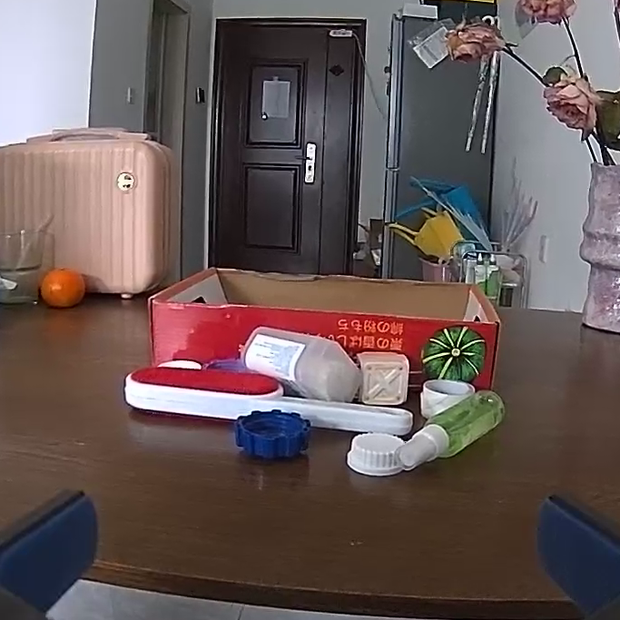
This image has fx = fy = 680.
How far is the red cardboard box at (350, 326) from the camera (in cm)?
63.7
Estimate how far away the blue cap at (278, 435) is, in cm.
48.1
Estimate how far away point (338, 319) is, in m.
0.613
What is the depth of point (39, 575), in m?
0.099
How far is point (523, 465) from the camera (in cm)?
47.6
